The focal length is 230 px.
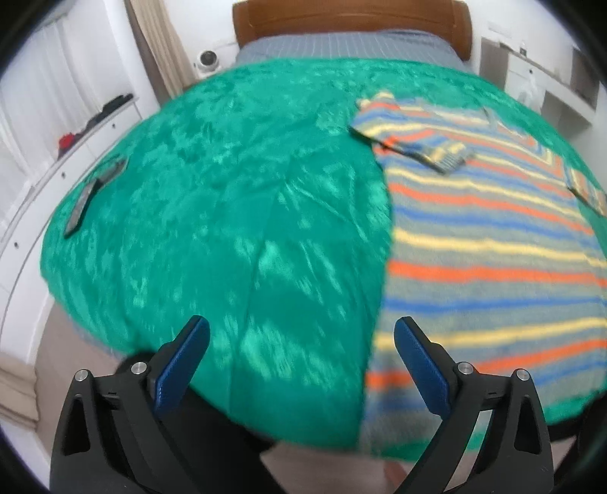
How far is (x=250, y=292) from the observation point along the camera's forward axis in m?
0.17

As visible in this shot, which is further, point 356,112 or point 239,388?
point 356,112

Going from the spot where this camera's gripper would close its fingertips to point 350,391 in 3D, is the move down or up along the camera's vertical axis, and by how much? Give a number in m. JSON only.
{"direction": "down", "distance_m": 0.054}

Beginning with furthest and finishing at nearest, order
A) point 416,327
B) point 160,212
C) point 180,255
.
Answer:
point 160,212 → point 180,255 → point 416,327

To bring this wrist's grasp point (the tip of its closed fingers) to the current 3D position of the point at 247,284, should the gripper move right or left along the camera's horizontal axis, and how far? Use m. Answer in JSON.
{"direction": "left", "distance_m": 0.040}

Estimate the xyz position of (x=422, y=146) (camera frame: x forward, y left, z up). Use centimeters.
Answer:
(21.7, -13.5, 11.9)

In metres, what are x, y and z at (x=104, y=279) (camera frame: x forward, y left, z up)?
(0.197, 0.223, -0.029)

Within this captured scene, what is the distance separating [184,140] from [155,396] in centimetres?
42.5

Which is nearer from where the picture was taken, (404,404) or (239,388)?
(404,404)

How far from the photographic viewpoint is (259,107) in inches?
15.14

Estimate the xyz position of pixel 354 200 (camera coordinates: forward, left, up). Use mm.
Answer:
(194, -46, 45)

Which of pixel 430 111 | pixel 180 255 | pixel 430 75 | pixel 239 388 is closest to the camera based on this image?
pixel 239 388

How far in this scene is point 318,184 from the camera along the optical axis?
214 mm

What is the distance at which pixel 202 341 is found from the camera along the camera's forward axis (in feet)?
0.32

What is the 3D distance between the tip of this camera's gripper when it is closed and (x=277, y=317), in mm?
34

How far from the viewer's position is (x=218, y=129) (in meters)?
0.35

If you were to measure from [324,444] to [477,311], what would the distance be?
13.7 centimetres

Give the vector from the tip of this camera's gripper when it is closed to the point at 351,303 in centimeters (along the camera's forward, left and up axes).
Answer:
(2.2, -3.4, 0.1)

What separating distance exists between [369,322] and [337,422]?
2.82 inches

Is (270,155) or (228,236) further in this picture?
(270,155)

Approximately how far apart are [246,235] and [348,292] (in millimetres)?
96

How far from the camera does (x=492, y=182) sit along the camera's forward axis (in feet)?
0.60

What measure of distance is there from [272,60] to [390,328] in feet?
4.01

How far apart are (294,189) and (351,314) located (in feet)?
0.41

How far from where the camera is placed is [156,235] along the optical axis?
21.3cm

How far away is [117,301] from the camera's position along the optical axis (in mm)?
180

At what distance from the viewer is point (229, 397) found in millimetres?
144
